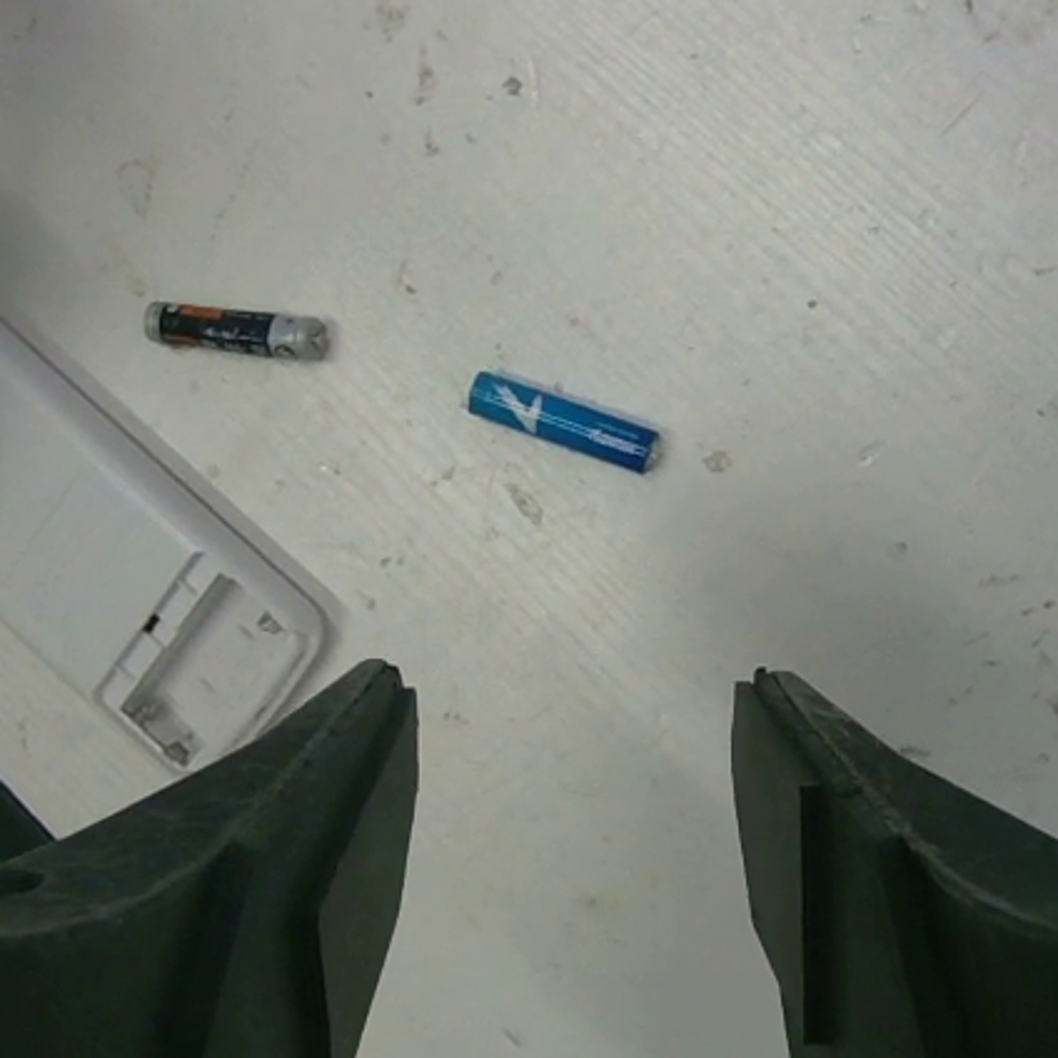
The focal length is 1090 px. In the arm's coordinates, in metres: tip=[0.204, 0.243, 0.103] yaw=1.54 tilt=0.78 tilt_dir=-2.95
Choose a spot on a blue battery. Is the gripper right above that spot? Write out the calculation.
Blue battery: pixel (510, 402)
Where the gripper would land: (671, 585)
Error right in the picture ≈ -0.034 m
Error up in the picture ≈ 0.041 m
Picture right, in the arm's axes = (cos(yaw), sin(yaw)) = (cos(1.54), sin(1.54)) = (0.031, 1.000)
Picture up, in the arm's axes = (-sin(yaw), cos(yaw)) = (-1.000, 0.031)
Move = error right * picture right + error up * picture up = -0.034 * (0.031, 1.000) + 0.041 * (-1.000, 0.031) = (-0.042, -0.033) m
Target = tip + move = (0.204, 0.243) + (-0.042, -0.033) = (0.162, 0.210) m
Length of the move = sqrt((-0.042)^2 + (-0.033)^2) = 0.053 m
Lined up (within 0.02 m)? 0.053 >= 0.02, so no
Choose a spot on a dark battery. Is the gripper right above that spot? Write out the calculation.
Dark battery: pixel (268, 335)
Where the gripper would land: (671, 585)
Error right in the picture ≈ -0.092 m
Error up in the picture ≈ 0.057 m
Picture right, in the arm's axes = (cos(yaw), sin(yaw)) = (cos(1.54), sin(1.54)) = (0.031, 1.000)
Picture up, in the arm's axes = (-sin(yaw), cos(yaw)) = (-1.000, 0.031)
Move = error right * picture right + error up * picture up = -0.092 * (0.031, 1.000) + 0.057 * (-1.000, 0.031) = (-0.060, -0.090) m
Target = tip + move = (0.204, 0.243) + (-0.060, -0.090) = (0.144, 0.153) m
Length of the move = sqrt((-0.060)^2 + (-0.090)^2) = 0.108 m
Lined up (within 0.02 m)? 0.108 >= 0.02, so no
